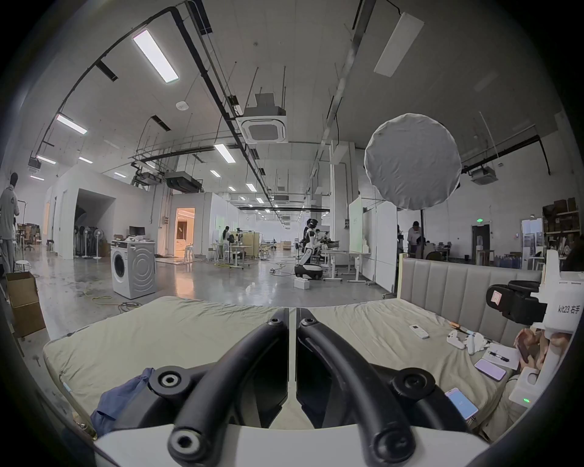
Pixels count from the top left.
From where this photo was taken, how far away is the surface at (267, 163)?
7.971 m
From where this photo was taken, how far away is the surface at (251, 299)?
2.647 m
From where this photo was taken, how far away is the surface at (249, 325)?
0.859 m
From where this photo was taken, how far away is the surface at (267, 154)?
7.427 m
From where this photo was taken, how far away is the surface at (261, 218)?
7.748 m
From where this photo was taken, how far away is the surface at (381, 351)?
0.580 m
